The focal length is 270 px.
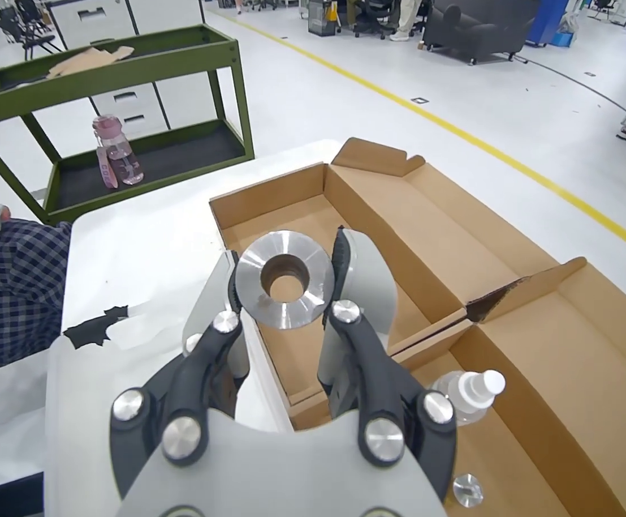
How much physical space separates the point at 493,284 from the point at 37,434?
33.26 inches

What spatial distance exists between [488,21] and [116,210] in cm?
409.9

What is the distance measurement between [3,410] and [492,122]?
319.6cm

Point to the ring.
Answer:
(285, 287)

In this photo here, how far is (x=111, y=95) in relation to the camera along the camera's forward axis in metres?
1.51

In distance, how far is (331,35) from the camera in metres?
3.93

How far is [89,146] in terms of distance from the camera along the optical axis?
1859mm

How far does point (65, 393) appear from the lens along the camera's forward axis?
248 millimetres

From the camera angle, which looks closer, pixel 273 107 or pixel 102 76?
pixel 102 76

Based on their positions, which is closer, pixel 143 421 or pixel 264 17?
pixel 143 421

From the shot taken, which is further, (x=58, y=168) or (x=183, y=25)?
(x=183, y=25)

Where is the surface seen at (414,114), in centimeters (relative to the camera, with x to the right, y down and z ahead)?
(80.9, -115.9, 216.1)

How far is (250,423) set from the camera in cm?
29.2

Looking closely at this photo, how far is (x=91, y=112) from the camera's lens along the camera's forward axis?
2248mm

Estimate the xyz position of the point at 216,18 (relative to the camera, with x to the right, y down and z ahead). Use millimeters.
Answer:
(-1736, -4331, 4473)

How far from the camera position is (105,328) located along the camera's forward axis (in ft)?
0.87

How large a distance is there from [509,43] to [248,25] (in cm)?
401.4

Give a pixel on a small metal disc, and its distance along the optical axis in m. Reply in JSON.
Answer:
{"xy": [469, 491], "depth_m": 0.215}

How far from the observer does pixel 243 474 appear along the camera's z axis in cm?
5.2
